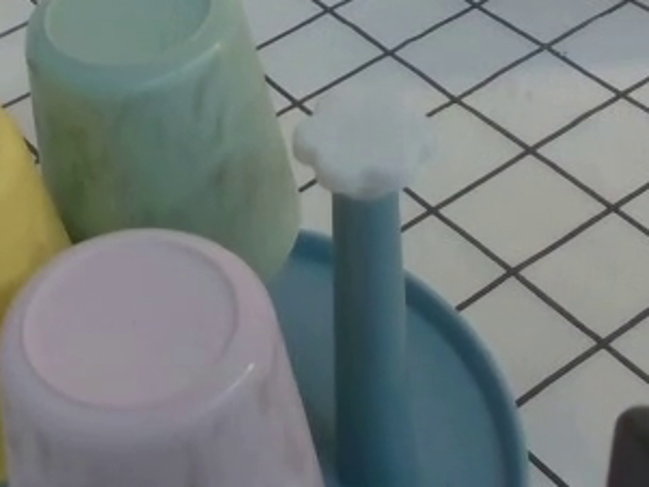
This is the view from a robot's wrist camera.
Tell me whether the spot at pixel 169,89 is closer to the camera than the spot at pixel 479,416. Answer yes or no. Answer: yes
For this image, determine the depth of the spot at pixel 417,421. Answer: ~43.2 centimeters
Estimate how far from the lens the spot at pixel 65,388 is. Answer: ~27.2 centimeters
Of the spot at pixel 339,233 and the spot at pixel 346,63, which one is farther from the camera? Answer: the spot at pixel 346,63
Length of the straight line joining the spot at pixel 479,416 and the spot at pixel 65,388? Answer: ~19.2 centimeters
